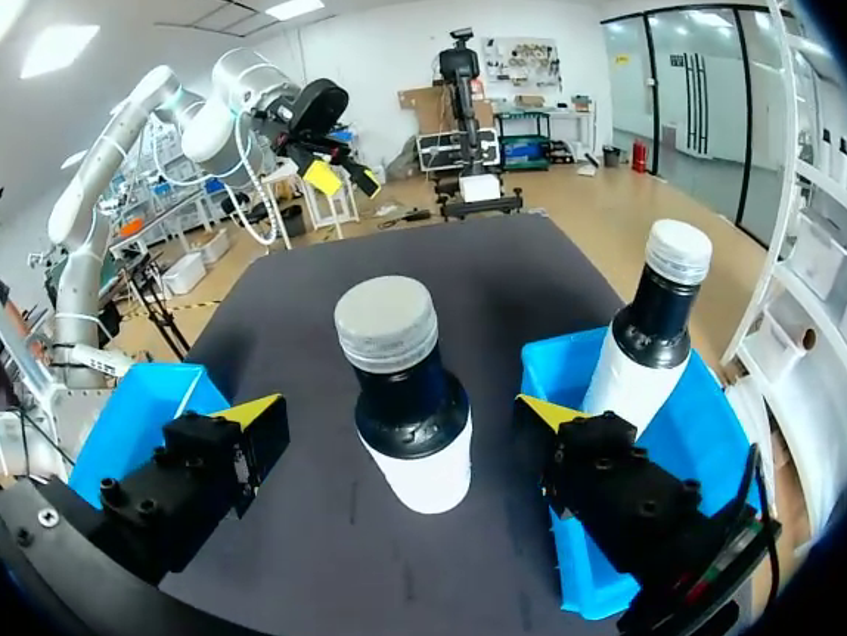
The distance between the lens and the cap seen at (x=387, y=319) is 11.4 centimeters.
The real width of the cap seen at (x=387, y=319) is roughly 3.8 centimeters.
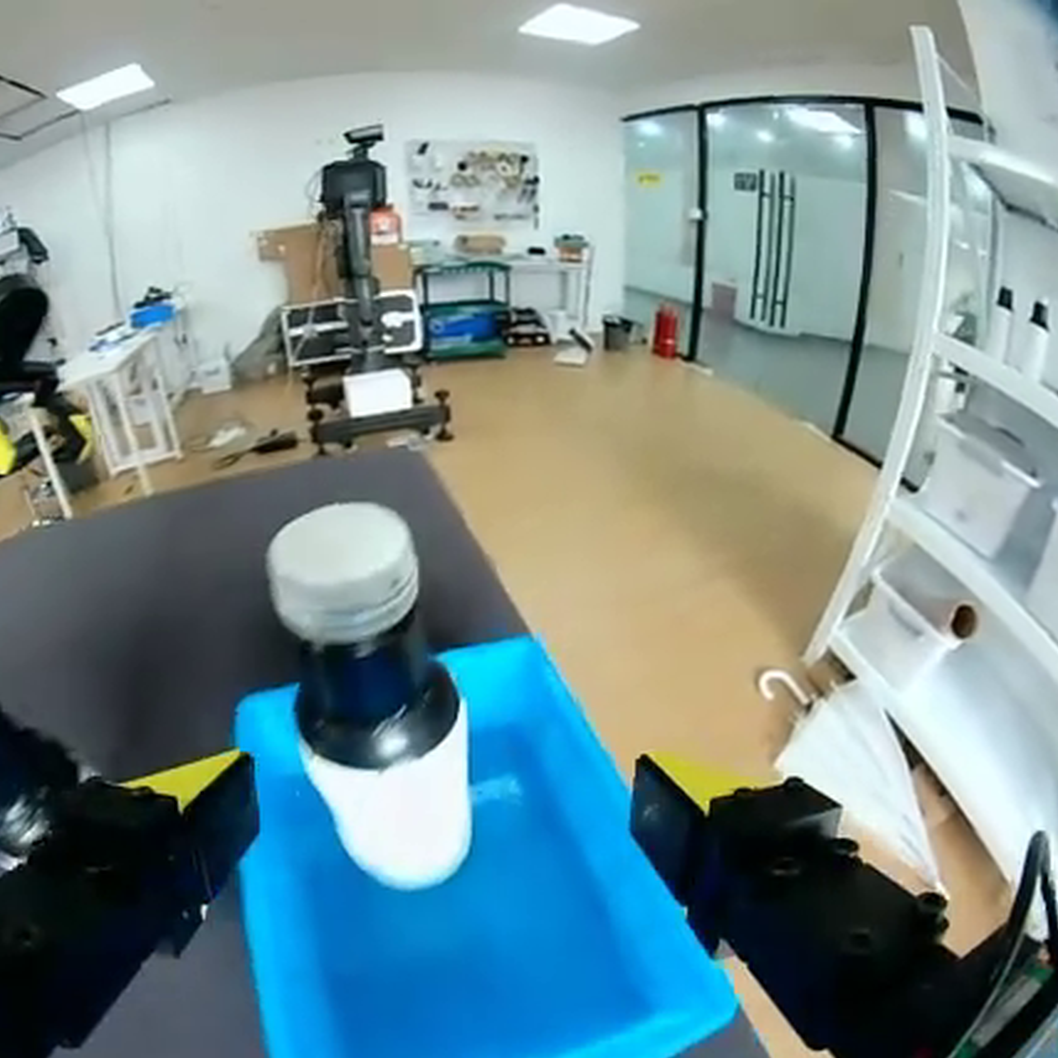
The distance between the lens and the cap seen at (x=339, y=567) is 13.3 centimeters.
